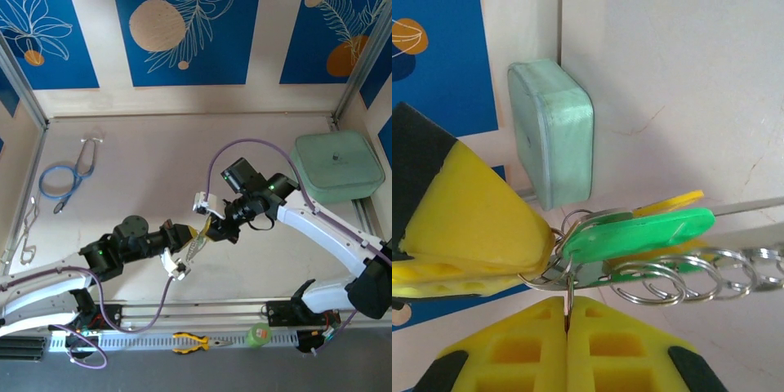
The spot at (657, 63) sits 33 cm from the camera.
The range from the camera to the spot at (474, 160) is 9 cm.
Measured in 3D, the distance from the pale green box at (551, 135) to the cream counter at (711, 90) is 28 cm.
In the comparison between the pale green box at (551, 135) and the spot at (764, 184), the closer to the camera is the spot at (764, 184).
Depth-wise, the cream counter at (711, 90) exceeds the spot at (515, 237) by 18 cm.
